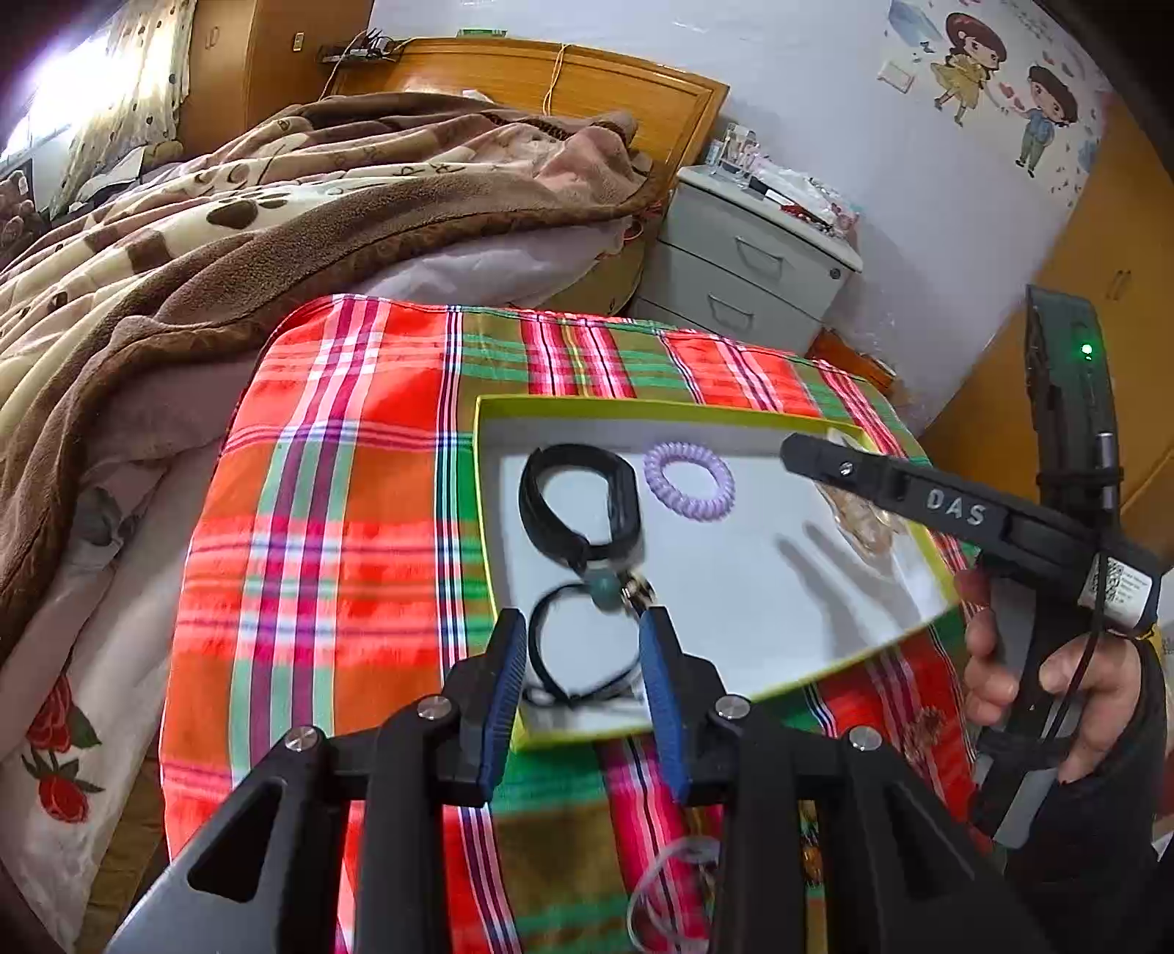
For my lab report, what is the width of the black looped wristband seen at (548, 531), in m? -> 0.053 meters
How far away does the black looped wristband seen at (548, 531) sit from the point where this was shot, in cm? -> 18.5 centimeters
